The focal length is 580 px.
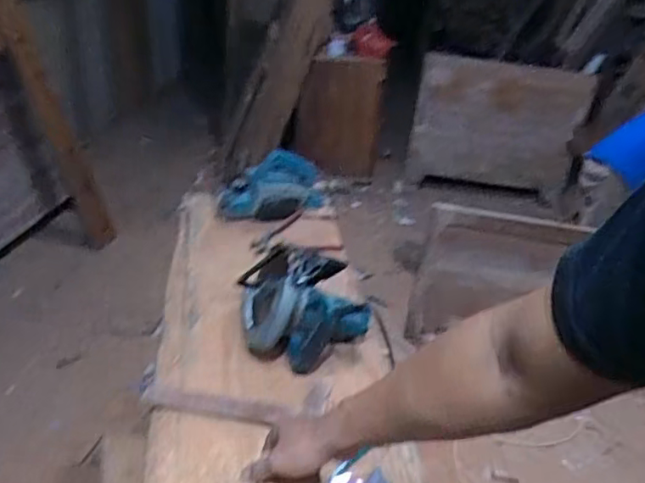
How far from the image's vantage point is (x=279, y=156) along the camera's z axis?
158.6cm

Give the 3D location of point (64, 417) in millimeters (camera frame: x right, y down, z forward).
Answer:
(-932, 635, 2092)

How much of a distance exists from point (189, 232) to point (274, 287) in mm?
463

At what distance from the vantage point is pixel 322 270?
1028 mm

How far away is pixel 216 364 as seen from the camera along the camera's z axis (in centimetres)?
106.0

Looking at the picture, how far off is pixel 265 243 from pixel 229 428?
0.599 m

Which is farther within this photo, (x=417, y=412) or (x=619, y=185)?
(x=619, y=185)

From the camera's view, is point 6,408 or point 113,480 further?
point 6,408

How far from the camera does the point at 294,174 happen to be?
1.545 metres

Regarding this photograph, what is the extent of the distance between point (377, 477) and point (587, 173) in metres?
1.746

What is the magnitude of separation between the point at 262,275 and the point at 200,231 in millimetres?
372

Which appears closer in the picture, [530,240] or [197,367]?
[197,367]

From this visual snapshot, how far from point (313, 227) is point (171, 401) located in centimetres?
70.1

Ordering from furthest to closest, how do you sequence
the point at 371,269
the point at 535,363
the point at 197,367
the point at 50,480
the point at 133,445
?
the point at 371,269
the point at 50,480
the point at 133,445
the point at 197,367
the point at 535,363

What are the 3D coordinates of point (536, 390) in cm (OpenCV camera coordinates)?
(15.4, 10.7, 41.7)

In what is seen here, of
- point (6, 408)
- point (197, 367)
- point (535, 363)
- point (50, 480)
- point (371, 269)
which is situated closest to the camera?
point (535, 363)

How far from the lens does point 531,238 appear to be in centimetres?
210.8

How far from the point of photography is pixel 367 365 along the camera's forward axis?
1.084 metres

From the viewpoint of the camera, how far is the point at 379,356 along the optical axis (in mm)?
1095

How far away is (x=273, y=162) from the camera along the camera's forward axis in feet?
5.087

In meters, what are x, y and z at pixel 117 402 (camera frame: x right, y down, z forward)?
(-0.688, 0.540, 1.948)

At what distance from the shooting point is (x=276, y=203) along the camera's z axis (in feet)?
4.890

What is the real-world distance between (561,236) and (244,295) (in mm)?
1399
